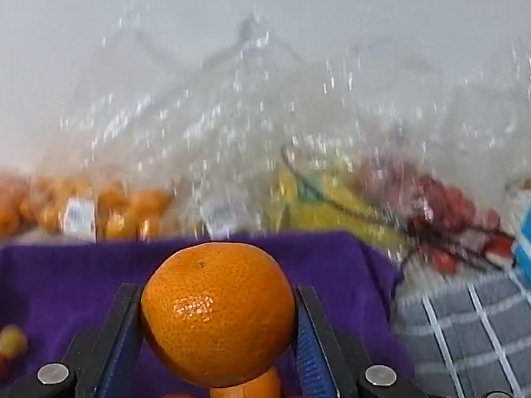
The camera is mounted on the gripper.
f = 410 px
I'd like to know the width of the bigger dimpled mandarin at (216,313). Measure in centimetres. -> 4.2 centimetres
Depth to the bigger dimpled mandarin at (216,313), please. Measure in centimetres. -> 9.9 centimetres
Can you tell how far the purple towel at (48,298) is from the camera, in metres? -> 0.345 metres
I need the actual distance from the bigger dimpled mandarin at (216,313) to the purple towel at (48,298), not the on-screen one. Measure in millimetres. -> 297 millimetres
